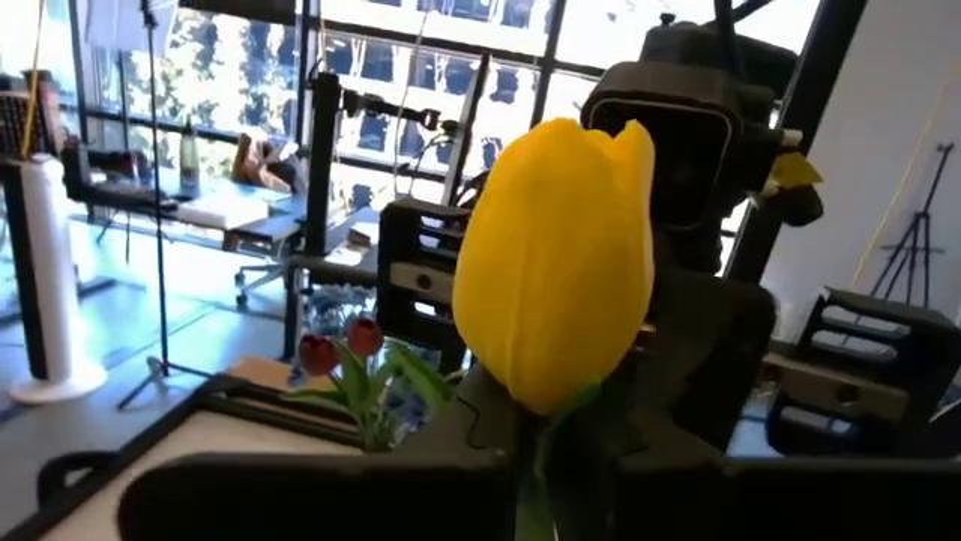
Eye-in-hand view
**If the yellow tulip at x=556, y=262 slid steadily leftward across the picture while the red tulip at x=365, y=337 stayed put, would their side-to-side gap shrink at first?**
Yes.

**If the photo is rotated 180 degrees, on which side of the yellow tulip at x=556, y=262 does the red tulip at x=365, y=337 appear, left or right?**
Right.

